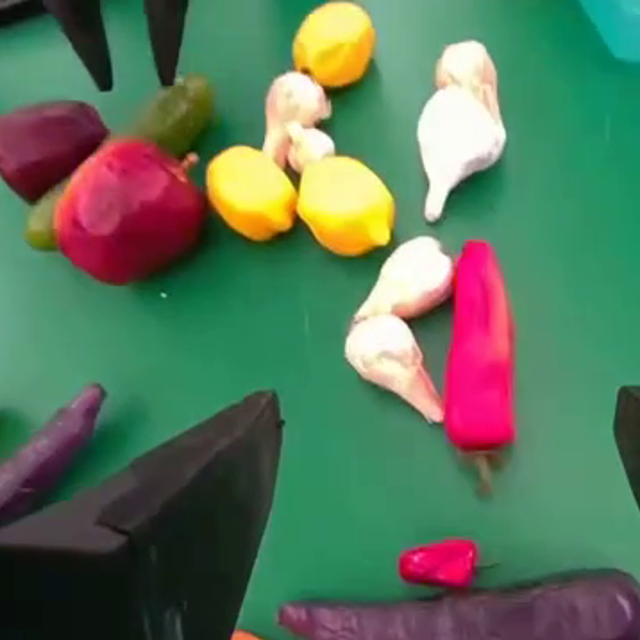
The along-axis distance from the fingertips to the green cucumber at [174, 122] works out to 337 millimeters.
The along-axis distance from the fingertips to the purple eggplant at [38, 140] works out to 317 millimeters.
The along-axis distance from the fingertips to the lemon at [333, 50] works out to 360 millimeters.
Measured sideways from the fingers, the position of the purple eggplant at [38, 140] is 248 millimeters left.
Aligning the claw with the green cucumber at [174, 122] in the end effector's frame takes 159 millimeters left and 43 millimeters up.
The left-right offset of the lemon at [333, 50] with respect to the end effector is 46 millimeters left.
